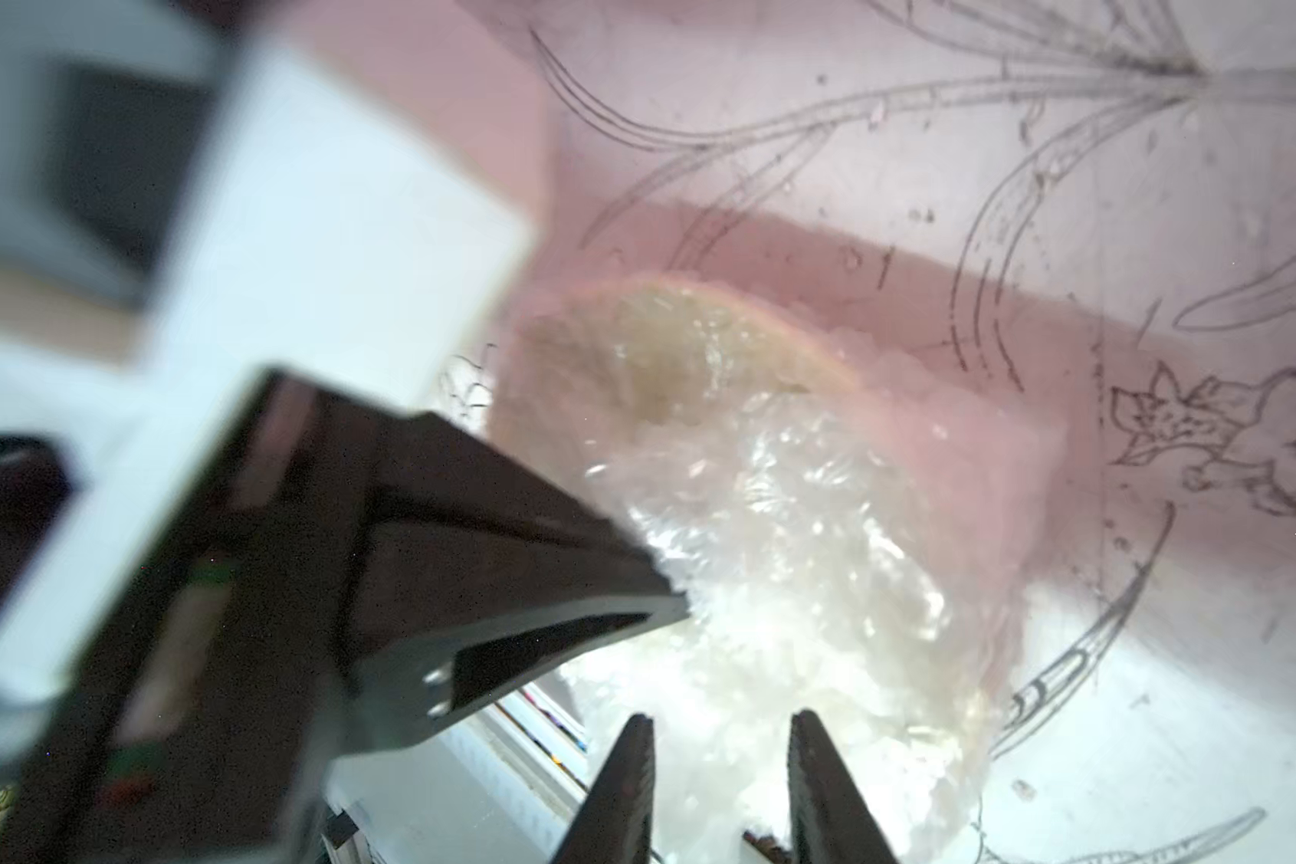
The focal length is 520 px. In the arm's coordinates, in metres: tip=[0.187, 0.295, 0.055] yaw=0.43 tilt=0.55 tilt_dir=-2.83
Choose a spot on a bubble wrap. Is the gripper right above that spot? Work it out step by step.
Bubble wrap: pixel (841, 525)
Where the gripper would land: (796, 634)
Error right in the picture ≈ 0.006 m
Error up in the picture ≈ 0.027 m
Picture right, in the arm's axes = (cos(yaw), sin(yaw)) = (cos(0.43), sin(0.43)) = (0.909, 0.417)
Picture up, in the arm's axes = (-sin(yaw), cos(yaw)) = (-0.417, 0.909)
Move = error right × picture right + error up × picture up = 0.006 × (0.909, 0.417) + 0.027 × (-0.417, 0.909) = (-0.006, 0.027) m
Target = tip + move = (0.187, 0.295) + (-0.006, 0.027) = (0.181, 0.322) m
Length of the move = √((-0.006)² + 0.027²) = 0.028 m
Lined up (within 0.02 m)? 0.028 ≥ 0.02, so no
